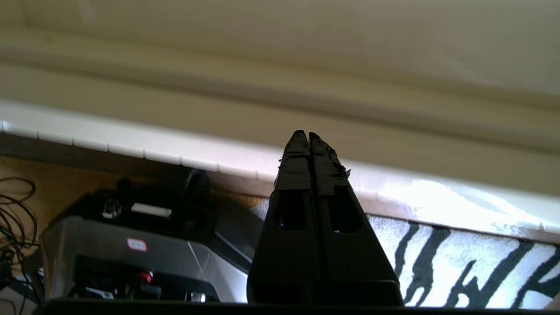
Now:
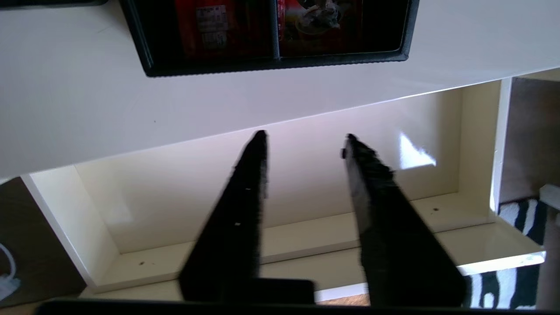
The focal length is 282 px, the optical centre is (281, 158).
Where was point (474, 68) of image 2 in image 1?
out of view
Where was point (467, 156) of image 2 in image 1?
out of view
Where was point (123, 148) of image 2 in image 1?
out of view
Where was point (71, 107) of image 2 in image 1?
out of view
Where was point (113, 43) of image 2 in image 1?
out of view
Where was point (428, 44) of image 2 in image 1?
out of view
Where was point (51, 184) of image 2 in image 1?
out of view
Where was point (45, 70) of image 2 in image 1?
out of view
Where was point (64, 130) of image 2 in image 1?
out of view
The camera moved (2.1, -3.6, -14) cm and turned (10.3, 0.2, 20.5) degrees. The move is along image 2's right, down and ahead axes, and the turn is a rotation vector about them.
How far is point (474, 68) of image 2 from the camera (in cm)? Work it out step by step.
Same point in image 1: out of view, so can't triangulate
Depth ~ 23.2 cm
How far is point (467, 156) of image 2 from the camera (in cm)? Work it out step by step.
Same point in image 1: out of view, so can't triangulate
Depth ~ 36.6 cm
